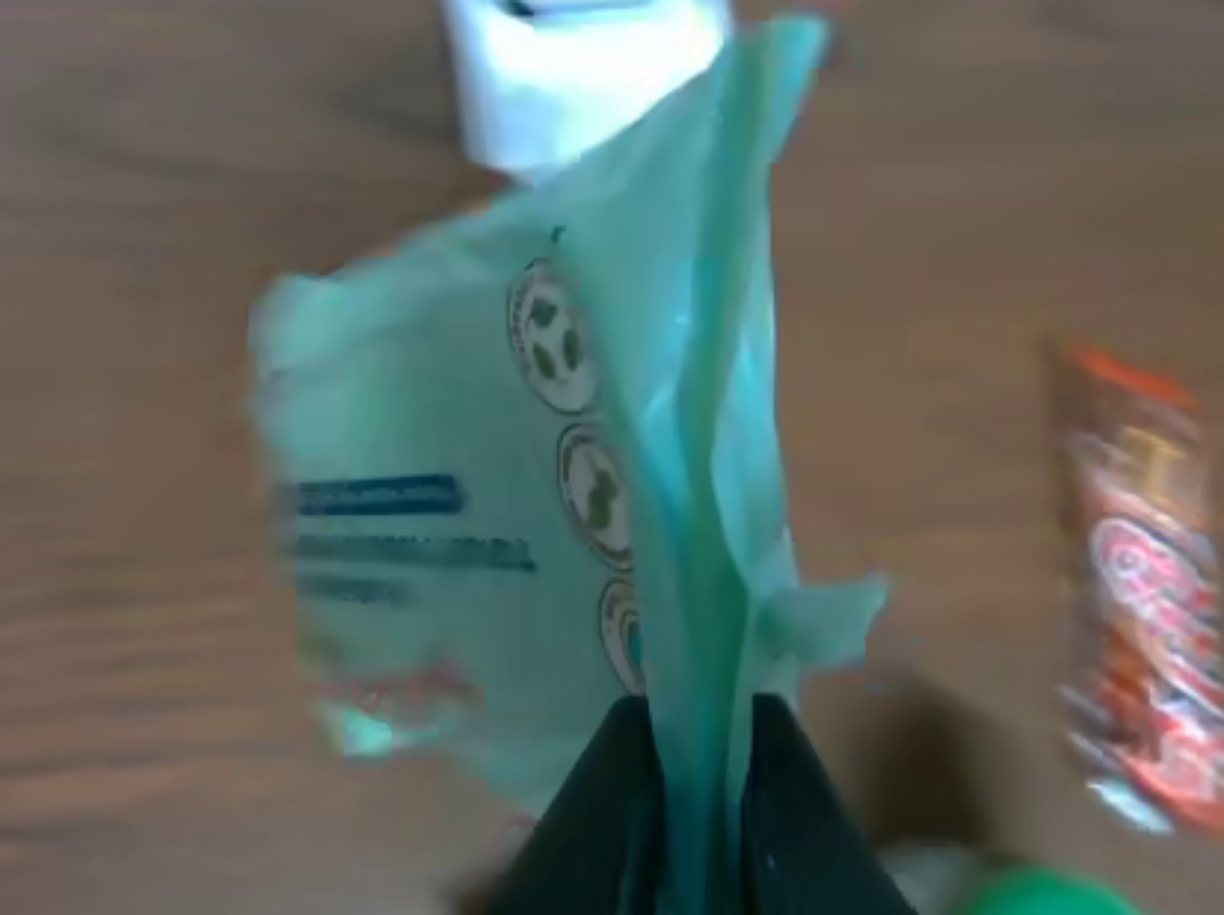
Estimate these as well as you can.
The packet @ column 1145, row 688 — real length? 0.185 m
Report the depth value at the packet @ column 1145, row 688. 0.355 m
